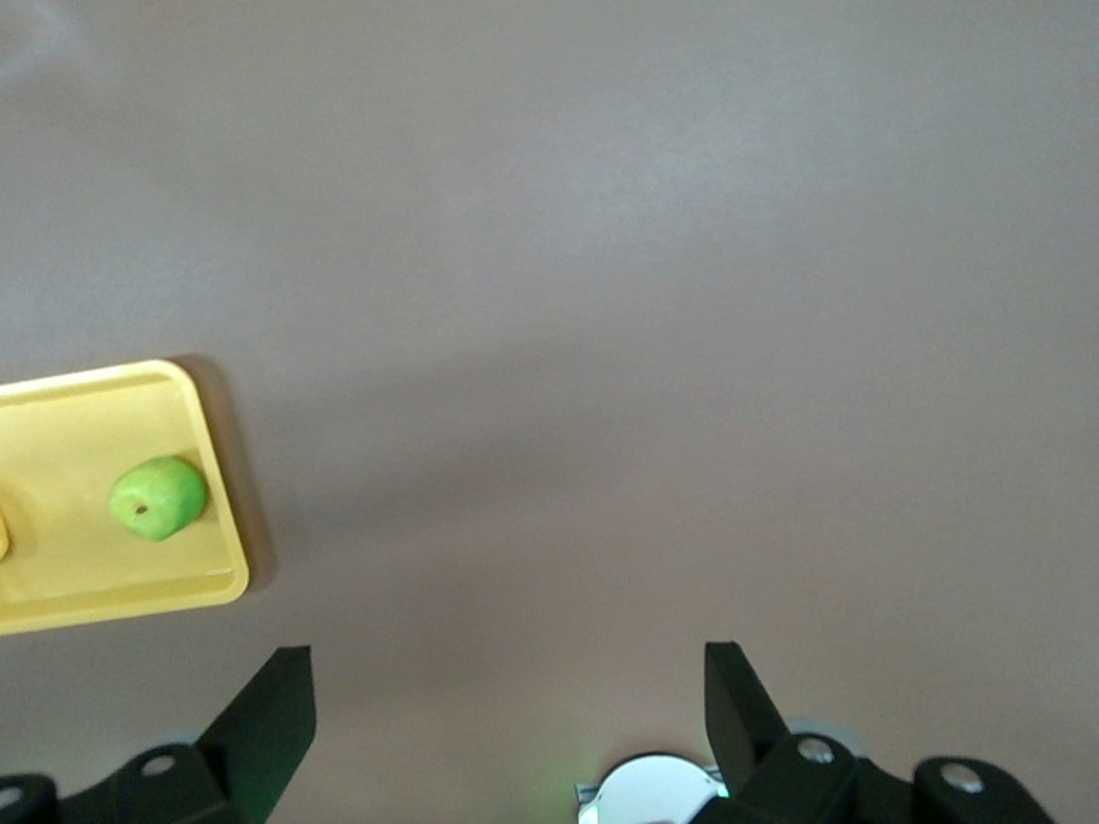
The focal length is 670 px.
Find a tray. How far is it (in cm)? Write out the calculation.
Position in the image: (74, 430)
Edge pixels: (92, 372), (126, 615)
Size in pixels = √((126 - 92)² + (615 - 372)²) = 245 px
Real size ≈ 26.5 cm
Distance = focal length · real size / size in pixels = 670 · 26.5 / 245 = 72.5 cm
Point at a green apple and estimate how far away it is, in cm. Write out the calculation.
Position in the image: (158, 496)
Edge pixels: (137, 467), (179, 530)
Size in pixels = √((179 - 137)² + (530 - 467)²) = 76 px
Real size ≈ 7.2 cm
Distance = focal length · real size / size in pixels = 670 · 7.2 / 76 = 63.5 cm
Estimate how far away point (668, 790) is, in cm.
71.9
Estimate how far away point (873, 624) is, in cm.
70.9
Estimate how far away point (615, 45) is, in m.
0.584
